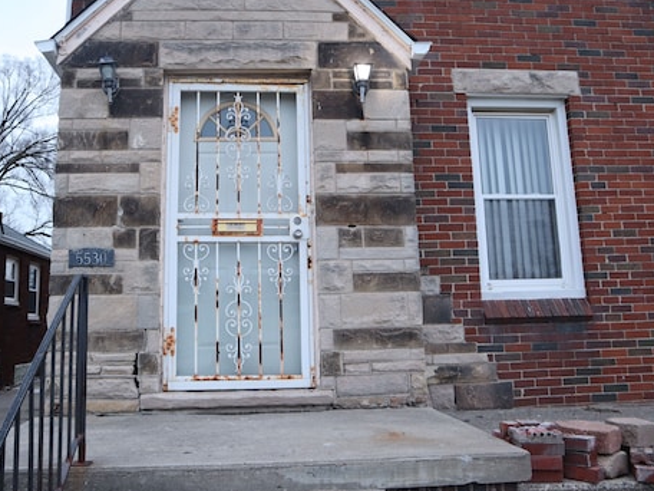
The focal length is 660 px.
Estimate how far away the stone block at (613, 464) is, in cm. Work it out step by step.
Edge pixels: (598, 465), (628, 457)
Actual size ≈ 15.8 cm
Apparent size = sqrt((628 - 598)^2 + (465 - 457)^2) = 31 px
Distance = focal length * actual size / apparent size = 660 * 15.8 / 31 = 336.4 cm
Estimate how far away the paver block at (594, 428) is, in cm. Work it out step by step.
Edge pixels: (555, 426), (621, 434)
Actual size ≈ 35.2 cm
Apparent size = sqrt((621 - 555)^2 + (434 - 426)^2) = 66 px
Distance = focal length * actual size / apparent size = 660 * 35.2 / 66 = 352.0 cm
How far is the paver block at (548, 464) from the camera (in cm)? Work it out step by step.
Edge pixels: (531, 463), (563, 463)
Actual size ≈ 16.2 cm
Apparent size = 563 - 531 = 32 px
Distance = focal length * actual size / apparent size = 660 * 16.2 / 32 = 334.1 cm
